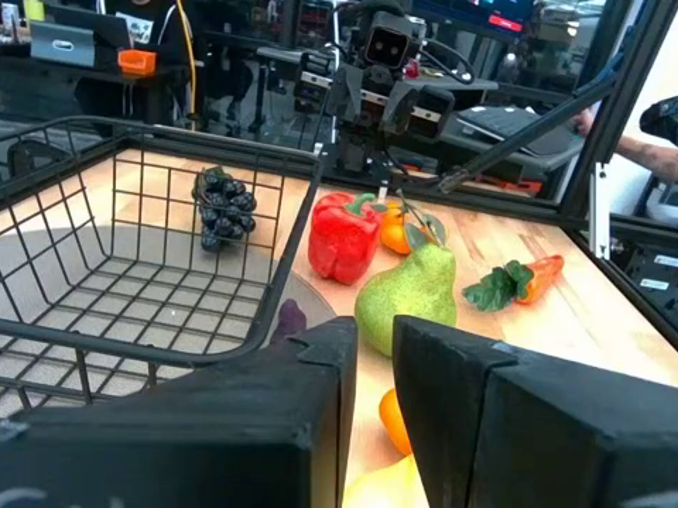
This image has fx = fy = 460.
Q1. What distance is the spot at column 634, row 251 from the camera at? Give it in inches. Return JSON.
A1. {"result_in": 28.1}

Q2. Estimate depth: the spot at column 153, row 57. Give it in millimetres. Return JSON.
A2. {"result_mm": 1477}

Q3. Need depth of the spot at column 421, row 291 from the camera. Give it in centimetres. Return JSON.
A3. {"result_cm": 34.8}

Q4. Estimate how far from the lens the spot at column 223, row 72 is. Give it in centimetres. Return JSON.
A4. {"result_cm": 283.8}

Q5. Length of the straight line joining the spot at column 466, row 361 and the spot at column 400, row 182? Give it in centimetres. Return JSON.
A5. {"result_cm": 64.9}

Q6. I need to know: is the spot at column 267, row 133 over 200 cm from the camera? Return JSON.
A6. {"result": true}

